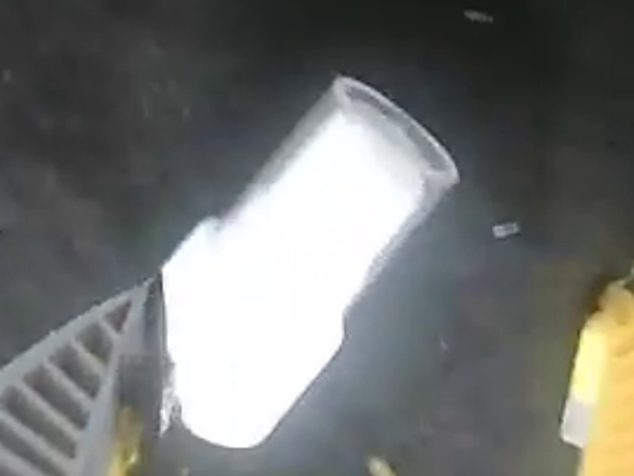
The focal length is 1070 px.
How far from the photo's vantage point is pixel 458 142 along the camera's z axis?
141 millimetres

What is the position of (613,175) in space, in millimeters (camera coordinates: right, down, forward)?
(39, -8, 142)

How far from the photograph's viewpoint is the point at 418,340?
0.508 ft

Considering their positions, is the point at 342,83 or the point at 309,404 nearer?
the point at 342,83

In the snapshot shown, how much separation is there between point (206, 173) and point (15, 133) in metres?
0.026

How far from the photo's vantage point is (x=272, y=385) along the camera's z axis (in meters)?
0.129

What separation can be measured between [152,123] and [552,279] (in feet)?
0.193

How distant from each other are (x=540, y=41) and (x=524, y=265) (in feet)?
0.104

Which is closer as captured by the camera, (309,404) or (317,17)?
(317,17)

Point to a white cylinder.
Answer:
(300,262)

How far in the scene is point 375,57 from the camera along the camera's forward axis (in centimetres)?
13.6

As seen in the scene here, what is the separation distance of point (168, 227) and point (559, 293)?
2.16 inches

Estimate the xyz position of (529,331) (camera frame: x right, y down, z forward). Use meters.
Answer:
(0.030, 0.013, 0.153)

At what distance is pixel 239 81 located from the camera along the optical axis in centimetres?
13.8

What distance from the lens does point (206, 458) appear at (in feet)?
0.544

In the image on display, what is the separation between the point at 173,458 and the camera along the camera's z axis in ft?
0.545

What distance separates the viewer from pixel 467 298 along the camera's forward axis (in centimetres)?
15.1
